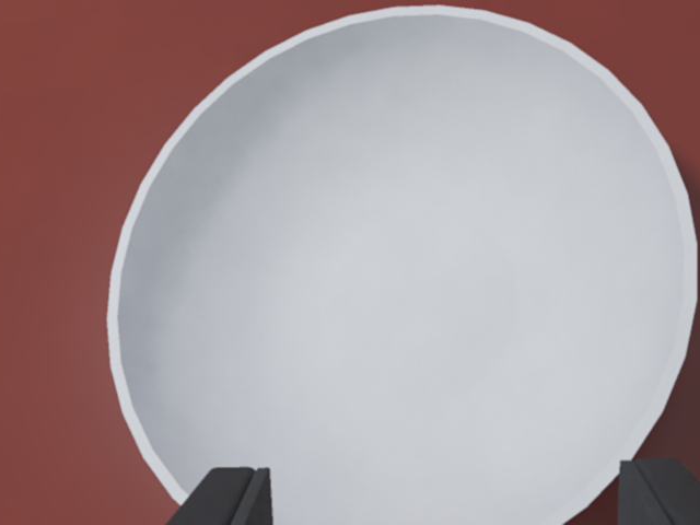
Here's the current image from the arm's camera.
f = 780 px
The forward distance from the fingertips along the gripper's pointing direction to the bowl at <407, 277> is 11.0 cm.
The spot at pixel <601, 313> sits 9.5 cm from the gripper's fingertips.
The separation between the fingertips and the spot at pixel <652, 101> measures 16.3 cm.
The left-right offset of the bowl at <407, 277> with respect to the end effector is 0.9 cm left.
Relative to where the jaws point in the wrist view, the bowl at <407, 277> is 2.2 cm up.
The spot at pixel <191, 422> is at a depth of 22.1 cm.
